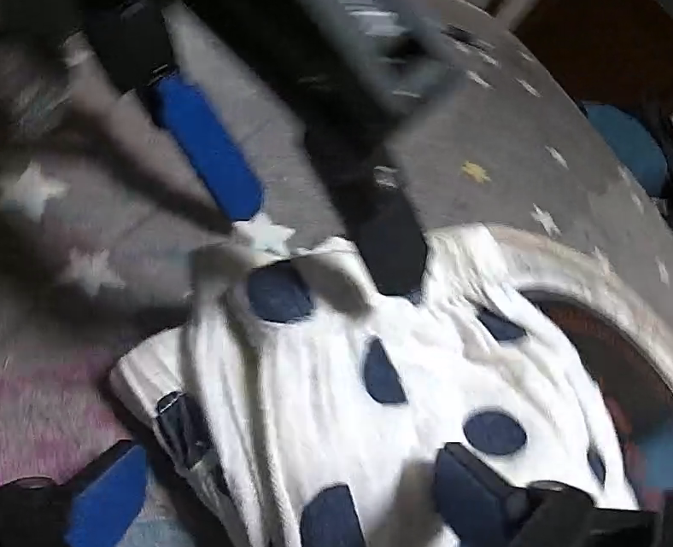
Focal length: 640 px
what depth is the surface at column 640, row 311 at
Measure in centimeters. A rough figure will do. About 41 centimeters.
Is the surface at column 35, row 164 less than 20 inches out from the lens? Yes.
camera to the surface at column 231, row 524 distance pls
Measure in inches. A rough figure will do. About 6 inches.
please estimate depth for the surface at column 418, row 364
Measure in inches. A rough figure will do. About 7 inches.
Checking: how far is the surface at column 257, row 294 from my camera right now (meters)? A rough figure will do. About 0.17 meters.
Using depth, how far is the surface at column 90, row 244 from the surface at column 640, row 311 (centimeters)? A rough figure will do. About 37 centimeters.
